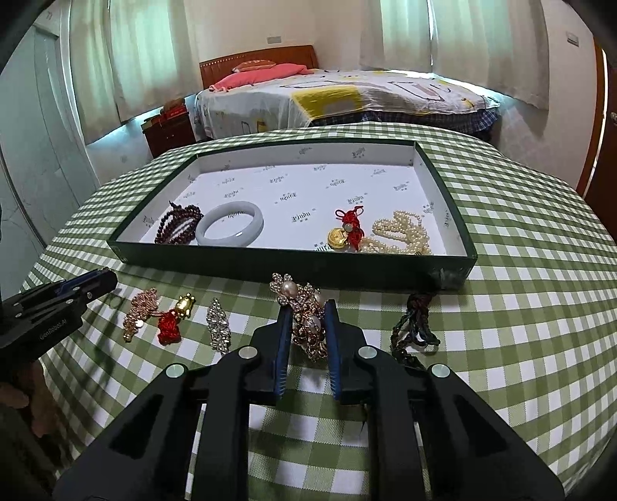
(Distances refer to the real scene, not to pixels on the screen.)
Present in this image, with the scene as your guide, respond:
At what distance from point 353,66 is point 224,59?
1.346 meters

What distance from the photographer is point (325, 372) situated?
12.3cm

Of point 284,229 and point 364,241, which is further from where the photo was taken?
point 284,229

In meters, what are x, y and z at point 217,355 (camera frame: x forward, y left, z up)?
(0.135, 0.059, -0.069)

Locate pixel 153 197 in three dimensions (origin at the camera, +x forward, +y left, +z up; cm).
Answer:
(25.5, 20.1, 6.6)

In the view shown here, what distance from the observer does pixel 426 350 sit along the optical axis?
0.122 metres

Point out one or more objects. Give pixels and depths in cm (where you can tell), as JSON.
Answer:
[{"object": "rhinestone clip", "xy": [216, 326], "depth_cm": 14.3}, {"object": "red knot", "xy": [354, 226], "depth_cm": 19.1}, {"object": "dark braided cord", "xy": [415, 328]}, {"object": "red tassel", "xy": [173, 320], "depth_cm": 14.8}, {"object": "pearl necklace", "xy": [401, 237]}, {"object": "dark green box", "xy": [269, 269], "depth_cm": 16.3}]

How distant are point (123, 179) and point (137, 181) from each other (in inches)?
4.27

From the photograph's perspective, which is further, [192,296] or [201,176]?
[201,176]

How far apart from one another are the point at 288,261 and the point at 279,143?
0.722 ft

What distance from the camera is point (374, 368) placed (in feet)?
0.222

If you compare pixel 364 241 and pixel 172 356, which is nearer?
pixel 172 356

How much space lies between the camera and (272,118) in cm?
64.7

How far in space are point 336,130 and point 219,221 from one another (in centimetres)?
37.1

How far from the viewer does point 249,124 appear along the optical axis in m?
0.820

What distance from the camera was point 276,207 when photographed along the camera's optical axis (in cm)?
24.5

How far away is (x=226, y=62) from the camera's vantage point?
180.3 centimetres

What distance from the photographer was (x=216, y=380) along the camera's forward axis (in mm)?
61
